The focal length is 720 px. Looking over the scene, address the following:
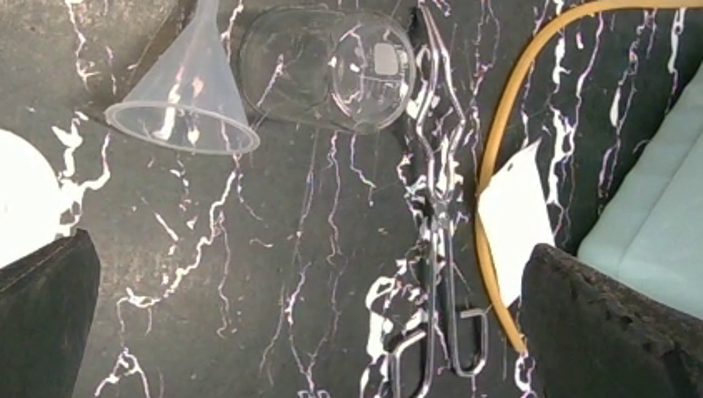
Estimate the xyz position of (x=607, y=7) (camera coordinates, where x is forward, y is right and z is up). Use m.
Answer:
(0.481, 0.170, 0.128)

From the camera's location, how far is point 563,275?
130 mm

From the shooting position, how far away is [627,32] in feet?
1.651

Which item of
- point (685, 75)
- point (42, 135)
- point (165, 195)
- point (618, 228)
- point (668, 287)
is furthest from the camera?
point (685, 75)

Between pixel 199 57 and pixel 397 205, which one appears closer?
pixel 199 57

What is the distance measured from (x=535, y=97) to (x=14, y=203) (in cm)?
31.6

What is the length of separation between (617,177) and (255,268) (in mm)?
294

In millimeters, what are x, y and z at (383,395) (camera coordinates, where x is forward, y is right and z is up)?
(436, 19, -116)

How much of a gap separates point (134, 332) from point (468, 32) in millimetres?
247

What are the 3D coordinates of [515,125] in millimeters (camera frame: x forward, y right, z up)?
(455, 102, 46)

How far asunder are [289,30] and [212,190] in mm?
85

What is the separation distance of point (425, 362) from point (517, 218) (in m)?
0.107

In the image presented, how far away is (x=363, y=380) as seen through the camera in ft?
1.390

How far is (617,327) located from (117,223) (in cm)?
25.6

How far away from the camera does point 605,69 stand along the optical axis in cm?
49.6

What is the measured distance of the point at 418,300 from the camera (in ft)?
1.432

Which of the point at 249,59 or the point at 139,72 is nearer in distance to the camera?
the point at 139,72

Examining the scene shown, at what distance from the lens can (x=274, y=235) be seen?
36.9 centimetres

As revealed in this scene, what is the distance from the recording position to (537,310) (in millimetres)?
144

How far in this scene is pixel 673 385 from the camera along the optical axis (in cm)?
9.1

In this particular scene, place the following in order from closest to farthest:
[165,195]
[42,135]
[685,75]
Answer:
[42,135] → [165,195] → [685,75]

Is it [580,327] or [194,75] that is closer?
[580,327]

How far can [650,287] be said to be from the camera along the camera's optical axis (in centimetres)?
45.4
